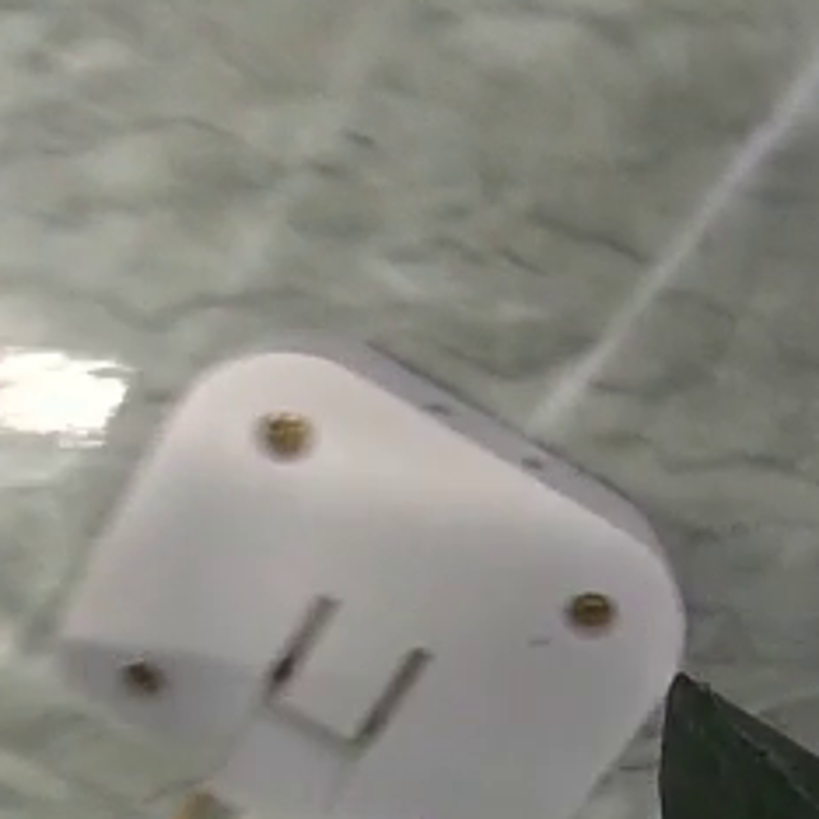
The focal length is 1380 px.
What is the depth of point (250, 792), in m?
0.172
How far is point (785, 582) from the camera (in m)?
0.169
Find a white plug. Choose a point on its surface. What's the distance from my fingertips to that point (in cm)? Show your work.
Where the fingertips would meet: at (287, 720), depth ~ 14.9 cm
White plug: at (376, 624), depth ~ 15.9 cm
Forward = object depth - fingertip depth = 15.9 - 14.9 = 1.0 cm
Right of the fingertips ~ 1.0 cm
Down from the fingertips ~ -1.0 cm
Distance = sqrt(forward**2 + right**2 + down**2) = sqrt(1.0**2 + 1.0**2 + (-1.0)**2) = 1.7 cm
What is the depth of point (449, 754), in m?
0.165
